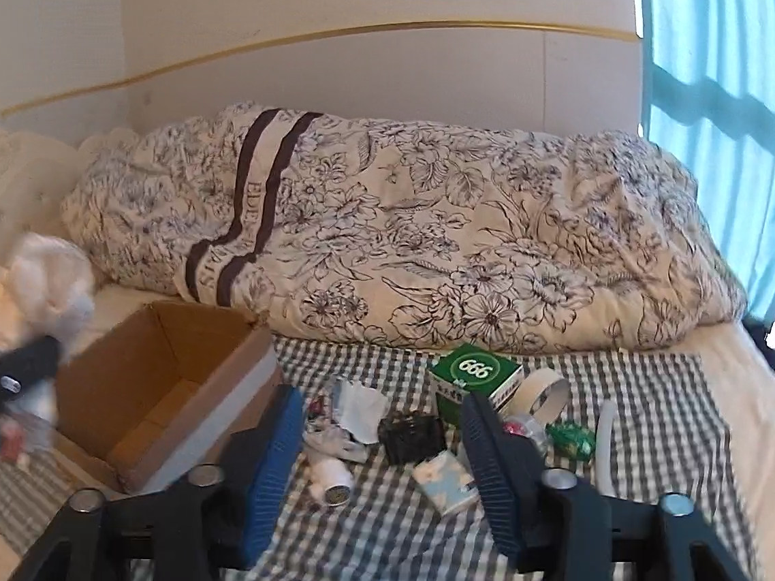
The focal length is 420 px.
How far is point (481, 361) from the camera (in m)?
0.500
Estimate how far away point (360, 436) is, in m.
0.445
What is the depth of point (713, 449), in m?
0.362
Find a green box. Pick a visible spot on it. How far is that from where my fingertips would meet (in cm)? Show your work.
Where the fingertips would meet: pixel (385, 403), depth ~ 12.9 cm
Green box: pixel (468, 370), depth ~ 49.0 cm
Ahead = object depth - fingertip depth = 49.0 - 12.9 = 36.1 cm
Right of the fingertips ~ 10.2 cm
Down from the fingertips ~ 6.2 cm
Straight-line distance = sqrt(ahead**2 + right**2 + down**2) = sqrt(36.1**2 + 10.2**2 + 6.2**2) = 38.0 cm
